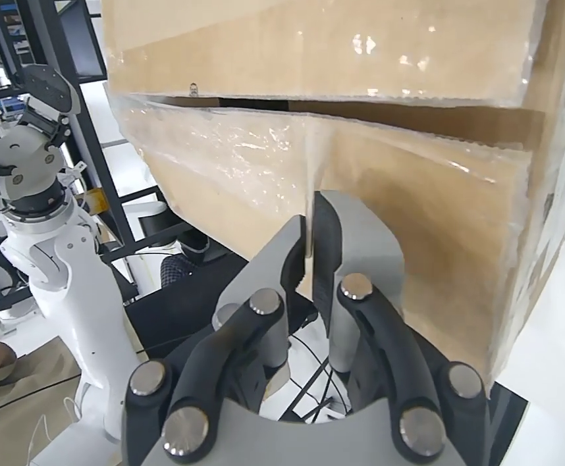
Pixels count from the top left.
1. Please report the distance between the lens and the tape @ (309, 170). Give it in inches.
I'd estimate 5.0 in.
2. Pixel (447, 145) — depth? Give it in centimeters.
It's about 7.8 cm away.
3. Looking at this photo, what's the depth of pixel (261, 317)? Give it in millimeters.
Maybe 81 mm.
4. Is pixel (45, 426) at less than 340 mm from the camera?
no
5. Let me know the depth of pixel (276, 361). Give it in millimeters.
87 mm from the camera.
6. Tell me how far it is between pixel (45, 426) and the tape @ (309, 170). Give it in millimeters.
It comes to 873 mm.
